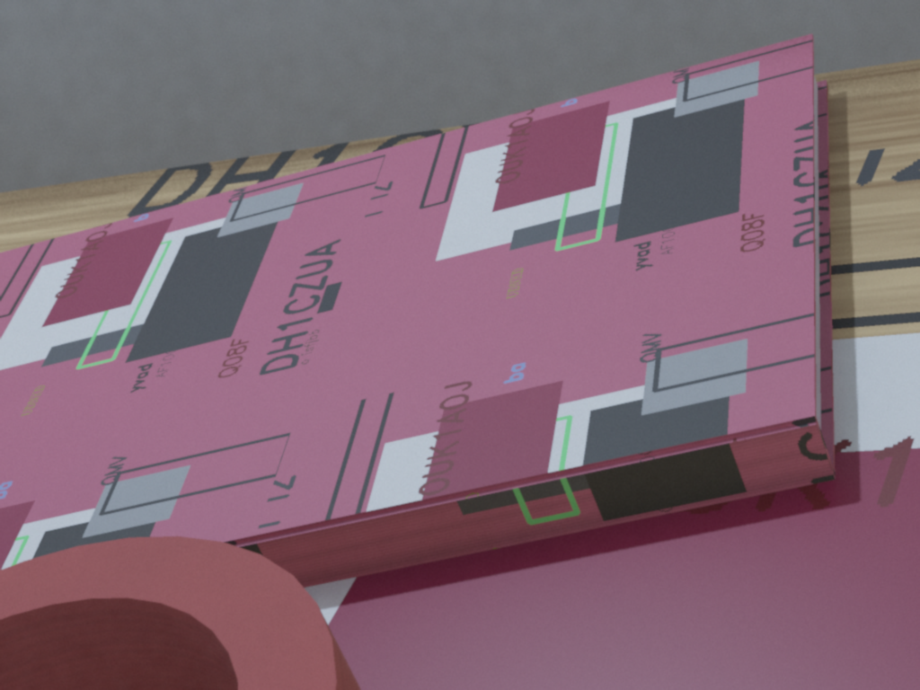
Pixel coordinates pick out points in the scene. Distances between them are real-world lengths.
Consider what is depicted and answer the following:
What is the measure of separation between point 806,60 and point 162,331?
0.483 feet

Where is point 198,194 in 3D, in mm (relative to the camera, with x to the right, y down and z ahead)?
(-66, -38, 530)

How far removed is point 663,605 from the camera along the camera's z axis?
32.9 cm

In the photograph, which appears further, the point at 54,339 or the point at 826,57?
the point at 826,57

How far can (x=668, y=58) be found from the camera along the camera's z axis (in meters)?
0.738

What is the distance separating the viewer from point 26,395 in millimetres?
442

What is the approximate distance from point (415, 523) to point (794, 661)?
7.7cm

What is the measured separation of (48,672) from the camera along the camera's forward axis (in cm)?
30.8

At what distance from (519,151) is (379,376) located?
8.1 cm

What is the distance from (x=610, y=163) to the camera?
1.423ft

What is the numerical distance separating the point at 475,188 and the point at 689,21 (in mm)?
300

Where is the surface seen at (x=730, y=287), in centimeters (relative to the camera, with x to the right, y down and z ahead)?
(4.9, -1.0, 37.6)

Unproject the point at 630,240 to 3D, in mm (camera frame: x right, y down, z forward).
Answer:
(33, -20, 404)

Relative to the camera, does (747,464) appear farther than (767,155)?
No

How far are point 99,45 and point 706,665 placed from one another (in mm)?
574

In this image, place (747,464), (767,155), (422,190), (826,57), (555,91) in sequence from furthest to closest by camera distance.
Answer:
(555,91) → (826,57) → (422,190) → (767,155) → (747,464)

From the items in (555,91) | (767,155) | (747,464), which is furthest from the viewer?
(555,91)

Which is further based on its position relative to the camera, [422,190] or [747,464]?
[422,190]

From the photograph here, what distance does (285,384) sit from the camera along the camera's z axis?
40.5 cm

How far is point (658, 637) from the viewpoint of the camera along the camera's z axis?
32.3 centimetres

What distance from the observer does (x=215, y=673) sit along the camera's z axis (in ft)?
0.964

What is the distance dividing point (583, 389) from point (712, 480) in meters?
0.033

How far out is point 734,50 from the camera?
0.727 metres
